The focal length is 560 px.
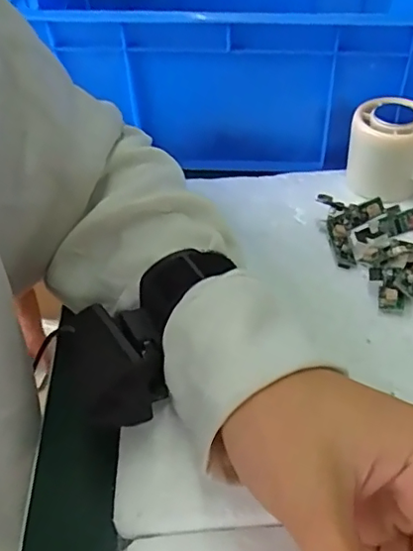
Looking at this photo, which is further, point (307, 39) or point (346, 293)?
point (307, 39)

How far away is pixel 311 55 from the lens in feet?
1.261

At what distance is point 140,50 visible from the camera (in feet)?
1.307

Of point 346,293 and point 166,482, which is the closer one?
point 166,482

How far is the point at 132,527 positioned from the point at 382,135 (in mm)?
282

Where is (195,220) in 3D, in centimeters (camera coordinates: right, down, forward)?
(-0.5, -2.9, 29.4)

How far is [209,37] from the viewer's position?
38.4 centimetres

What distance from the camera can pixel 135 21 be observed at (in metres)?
0.385

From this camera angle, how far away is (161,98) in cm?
42.6

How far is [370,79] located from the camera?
425 mm

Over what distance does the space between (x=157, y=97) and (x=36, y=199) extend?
0.181 m

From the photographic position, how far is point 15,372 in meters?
0.255

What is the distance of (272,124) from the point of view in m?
0.438

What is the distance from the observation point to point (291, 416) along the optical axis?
0.199 meters

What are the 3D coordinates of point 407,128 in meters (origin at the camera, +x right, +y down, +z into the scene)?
(0.134, -0.098, 0.366)

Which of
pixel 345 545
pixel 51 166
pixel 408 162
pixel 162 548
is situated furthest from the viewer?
pixel 408 162

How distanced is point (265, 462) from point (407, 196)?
264 millimetres

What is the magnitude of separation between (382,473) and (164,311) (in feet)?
0.385

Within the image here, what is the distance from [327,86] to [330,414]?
284 millimetres

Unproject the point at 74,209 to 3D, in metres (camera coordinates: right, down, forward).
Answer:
(-0.070, -0.035, 0.305)

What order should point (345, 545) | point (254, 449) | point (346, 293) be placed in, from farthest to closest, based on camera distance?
point (346, 293) → point (254, 449) → point (345, 545)

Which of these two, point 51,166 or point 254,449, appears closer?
point 254,449

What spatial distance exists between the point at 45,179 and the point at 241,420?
155 mm
